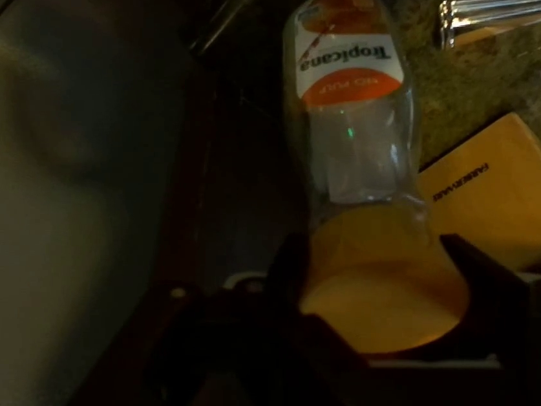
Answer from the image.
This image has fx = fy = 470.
Going by depth from the camera, is point <426, 21> the nearer one relative to point <401, 77>? Write 1 for yes and 0 for no. -> 0
At what distance from the camera does point <419, 74> appear, in centimetres? Roughly is fine. -> Maybe 29 centimeters.
distance point <487, 212> and point <426, 21>
Use centimetres. Roughly is fine. -> Estimated: 12 centimeters.
